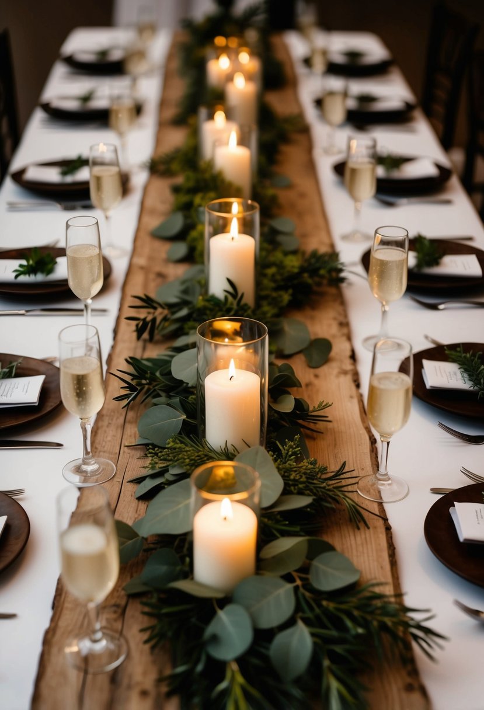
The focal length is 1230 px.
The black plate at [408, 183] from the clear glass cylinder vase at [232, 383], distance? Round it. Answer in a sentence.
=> Between the black plate at [408, 183] and the clear glass cylinder vase at [232, 383], the distance is 1.2 m.
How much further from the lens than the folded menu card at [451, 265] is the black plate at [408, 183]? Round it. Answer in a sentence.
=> Compared with the folded menu card at [451, 265], the black plate at [408, 183] is farther from the lens by 0.5 m.
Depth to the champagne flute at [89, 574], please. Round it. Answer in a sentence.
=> The range from the camera to the champagne flute at [89, 574] is 1.5 m.
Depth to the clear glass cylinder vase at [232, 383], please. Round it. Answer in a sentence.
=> The distance between the lens and the clear glass cylinder vase at [232, 383] is 1.7 m.
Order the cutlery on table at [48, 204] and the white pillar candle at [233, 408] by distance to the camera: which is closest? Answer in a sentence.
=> Of the white pillar candle at [233, 408] and the cutlery on table at [48, 204], the one nearer the lens is the white pillar candle.
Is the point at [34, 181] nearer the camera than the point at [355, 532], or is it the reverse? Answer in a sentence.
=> Looking at the point at [34, 181] and the point at [355, 532], the camera sits closer to the point at [355, 532].
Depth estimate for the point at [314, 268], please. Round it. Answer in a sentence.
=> The camera is separated from the point at [314, 268] by 2.3 m.
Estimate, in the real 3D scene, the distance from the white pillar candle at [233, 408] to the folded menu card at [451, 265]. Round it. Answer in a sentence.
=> In the real scene, the white pillar candle at [233, 408] and the folded menu card at [451, 265] are separated by 0.8 m, point to point.
